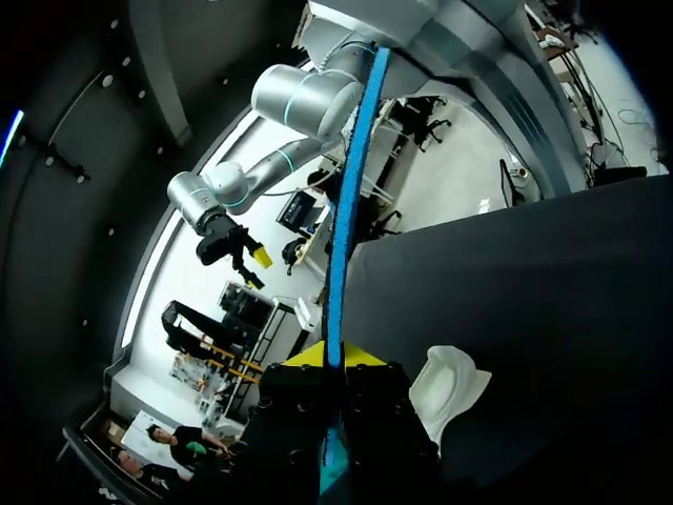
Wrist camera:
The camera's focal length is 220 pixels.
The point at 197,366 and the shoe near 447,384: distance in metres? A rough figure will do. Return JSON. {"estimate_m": 3.6}
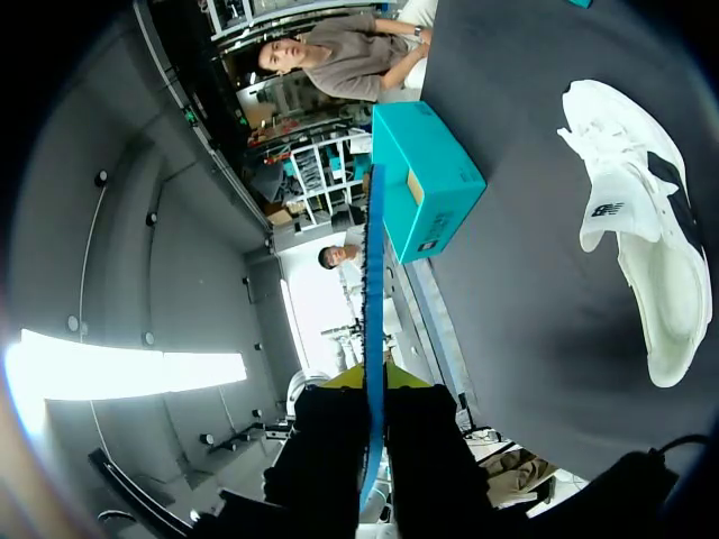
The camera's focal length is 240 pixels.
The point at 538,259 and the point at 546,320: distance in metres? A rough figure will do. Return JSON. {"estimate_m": 0.1}
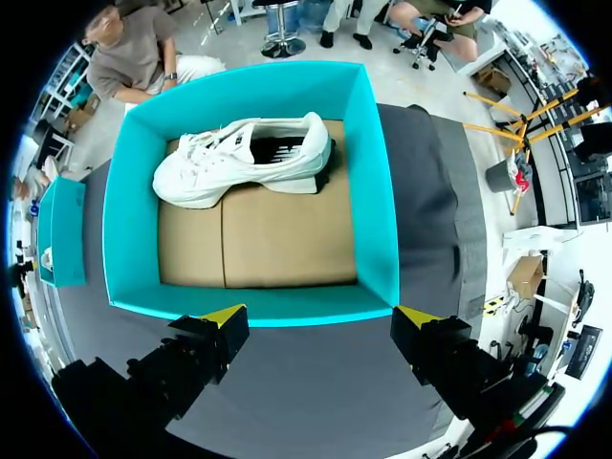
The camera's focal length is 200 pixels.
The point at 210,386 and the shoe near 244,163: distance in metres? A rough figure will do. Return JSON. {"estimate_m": 0.4}
